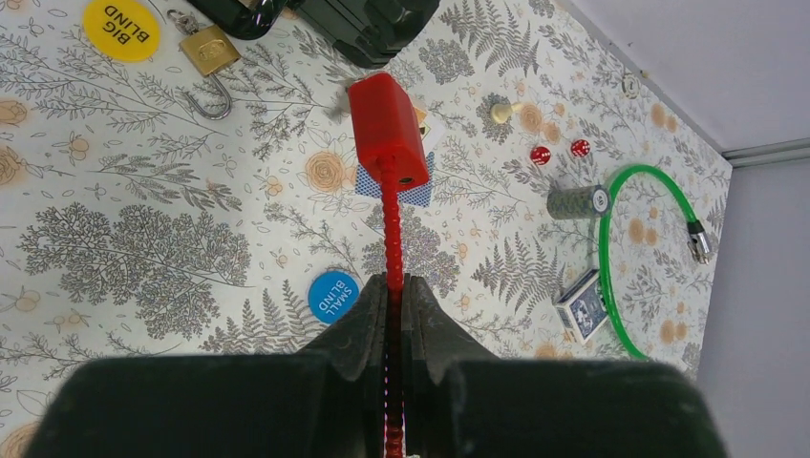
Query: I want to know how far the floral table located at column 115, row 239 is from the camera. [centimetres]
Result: About 31.6 cm.
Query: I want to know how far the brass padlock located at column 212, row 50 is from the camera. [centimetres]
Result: About 34.2 cm.
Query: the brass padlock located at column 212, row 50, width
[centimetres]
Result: I'd estimate 3.6 cm.
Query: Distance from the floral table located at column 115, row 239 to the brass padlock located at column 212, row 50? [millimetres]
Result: It comes to 173 mm.
